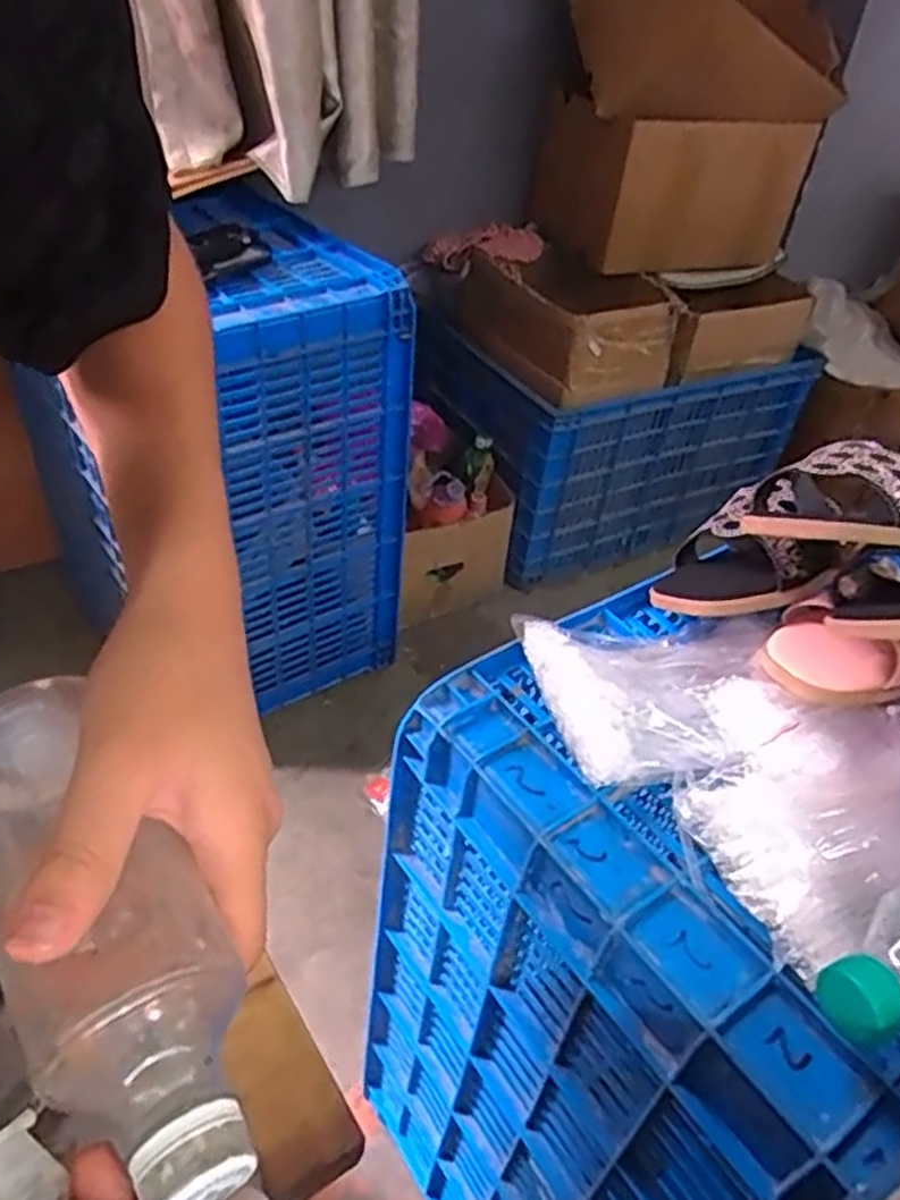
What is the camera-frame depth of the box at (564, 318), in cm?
149.7
